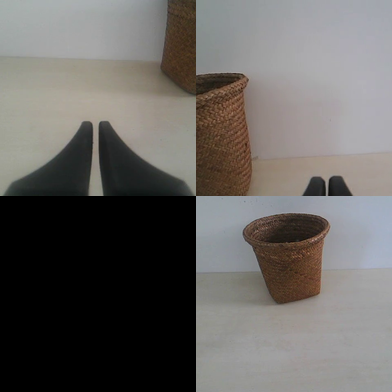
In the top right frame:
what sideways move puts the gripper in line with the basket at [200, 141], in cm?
left by 21.9 cm
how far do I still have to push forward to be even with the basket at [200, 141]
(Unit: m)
0.336 m
